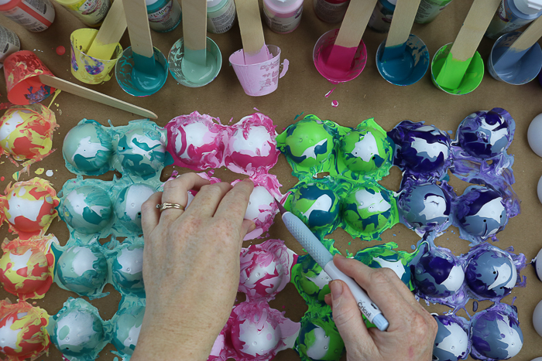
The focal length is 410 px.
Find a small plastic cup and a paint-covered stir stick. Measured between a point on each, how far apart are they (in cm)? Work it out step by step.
Small plastic cup: at (88, 63), depth ≈ 30.8 cm
Paint-covered stir stick: at (94, 96), depth ≈ 31.5 cm
Difference across the image ≈ 2.4 cm
Depth difference = 31.5 - 30.8 = 0.7 cm
Distance = √(difference across the image² + depth difference²) = √(2.4² + 0.7²) = 2.5 cm
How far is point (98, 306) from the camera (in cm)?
31.5
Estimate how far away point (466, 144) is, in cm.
32.0
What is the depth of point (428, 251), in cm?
31.6
